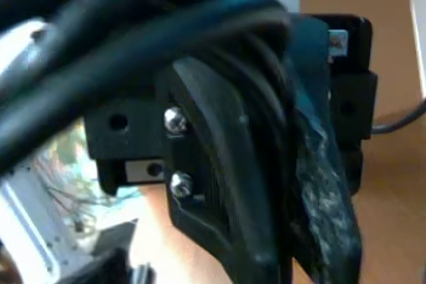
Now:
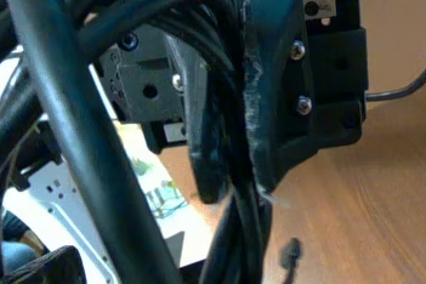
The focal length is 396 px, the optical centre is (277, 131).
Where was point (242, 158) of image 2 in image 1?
moved
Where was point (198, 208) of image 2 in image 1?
[156, 202]
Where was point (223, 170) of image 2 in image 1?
moved
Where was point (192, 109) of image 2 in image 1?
moved
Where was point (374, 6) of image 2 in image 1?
hidden
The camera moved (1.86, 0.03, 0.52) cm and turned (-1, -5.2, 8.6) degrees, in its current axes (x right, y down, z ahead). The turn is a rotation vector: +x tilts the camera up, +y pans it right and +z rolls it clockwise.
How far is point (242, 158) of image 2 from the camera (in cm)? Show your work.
In image 1: it moved, so can't triangulate
Depth by eye ≈ 10.3 cm
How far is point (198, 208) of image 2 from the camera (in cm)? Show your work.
In image 1: (156, 202)
Lens distortion: small
Without the rotation = (156, 202) rotated by (1, 5.2, -8.6) degrees = (206, 208)
Disparity in x = 206 − 198 = 8 px, too small to triangulate
Depth by eye ≈ 100.4 cm
